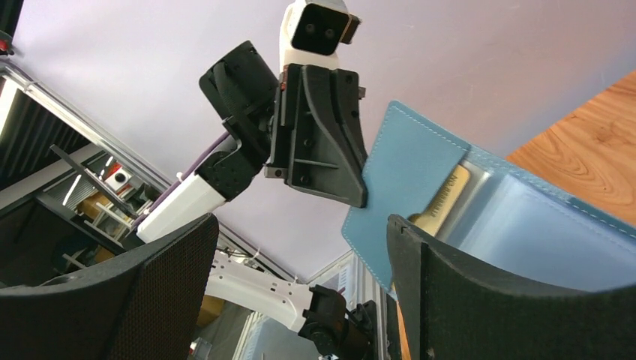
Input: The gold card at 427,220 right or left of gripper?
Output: Right
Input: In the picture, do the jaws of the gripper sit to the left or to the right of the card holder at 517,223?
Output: Left
